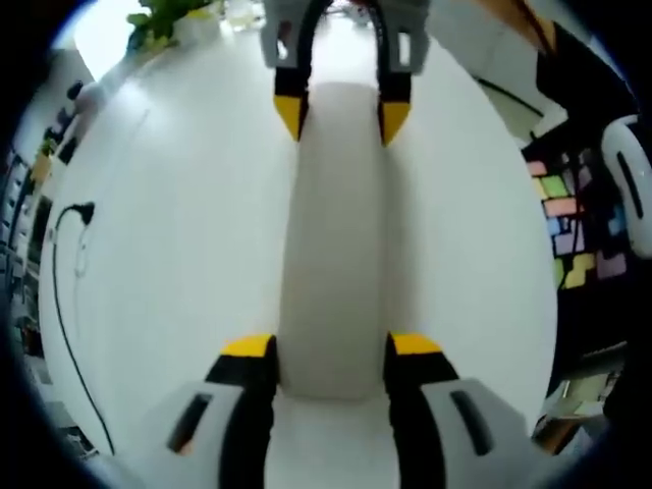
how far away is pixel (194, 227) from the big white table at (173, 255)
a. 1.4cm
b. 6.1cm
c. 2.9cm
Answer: c
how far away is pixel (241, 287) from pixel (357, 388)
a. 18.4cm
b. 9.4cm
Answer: b
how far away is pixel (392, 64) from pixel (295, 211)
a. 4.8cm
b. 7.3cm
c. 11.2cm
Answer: c
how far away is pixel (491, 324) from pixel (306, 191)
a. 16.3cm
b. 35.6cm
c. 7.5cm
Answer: a
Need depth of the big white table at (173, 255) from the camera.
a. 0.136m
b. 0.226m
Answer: a
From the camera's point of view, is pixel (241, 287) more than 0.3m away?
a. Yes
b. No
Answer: b
